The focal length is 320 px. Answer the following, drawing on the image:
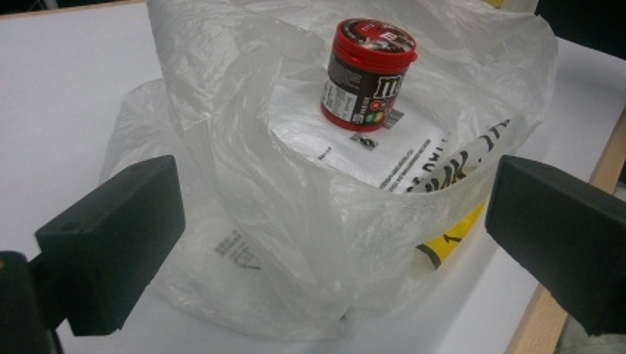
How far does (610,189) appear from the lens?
0.29 meters

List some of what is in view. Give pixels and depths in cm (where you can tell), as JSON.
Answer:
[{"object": "jar", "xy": [368, 71], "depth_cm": 24.3}, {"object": "bag", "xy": [310, 221]}]

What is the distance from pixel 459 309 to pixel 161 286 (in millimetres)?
168

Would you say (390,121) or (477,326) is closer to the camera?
(477,326)

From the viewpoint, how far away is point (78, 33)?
33.7 centimetres

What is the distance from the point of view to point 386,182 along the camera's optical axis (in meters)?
0.25

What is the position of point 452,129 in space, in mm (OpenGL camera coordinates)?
(132, 46, -302)

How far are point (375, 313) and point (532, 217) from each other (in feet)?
0.40

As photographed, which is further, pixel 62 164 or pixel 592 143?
pixel 592 143

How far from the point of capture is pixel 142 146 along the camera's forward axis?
228mm

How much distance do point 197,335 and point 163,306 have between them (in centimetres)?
2.4

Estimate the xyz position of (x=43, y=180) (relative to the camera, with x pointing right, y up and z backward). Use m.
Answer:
(-0.173, -0.002, -0.204)

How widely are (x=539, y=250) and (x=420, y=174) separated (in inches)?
7.61

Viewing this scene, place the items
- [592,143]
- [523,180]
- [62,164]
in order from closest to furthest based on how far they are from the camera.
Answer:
[523,180] → [62,164] → [592,143]

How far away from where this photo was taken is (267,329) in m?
0.16

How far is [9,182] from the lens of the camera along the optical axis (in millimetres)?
199

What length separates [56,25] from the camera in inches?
13.40

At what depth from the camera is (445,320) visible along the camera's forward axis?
0.589 ft
